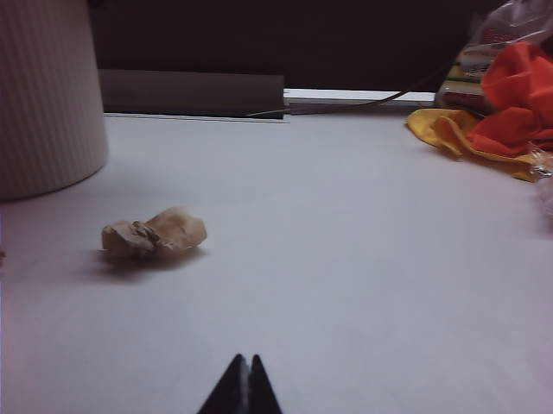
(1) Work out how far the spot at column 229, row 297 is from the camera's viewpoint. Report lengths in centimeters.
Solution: About 31.3 cm.
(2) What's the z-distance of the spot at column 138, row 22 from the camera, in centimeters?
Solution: Somewhere near 73.0 cm.
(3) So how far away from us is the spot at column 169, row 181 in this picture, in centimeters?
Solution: Close to 47.9 cm.
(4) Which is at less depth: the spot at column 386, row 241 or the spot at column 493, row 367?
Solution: The nearer one is the spot at column 493, row 367.
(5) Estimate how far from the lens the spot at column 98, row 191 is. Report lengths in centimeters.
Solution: It's about 45.0 cm away.
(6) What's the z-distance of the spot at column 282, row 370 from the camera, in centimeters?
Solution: 25.7 cm.
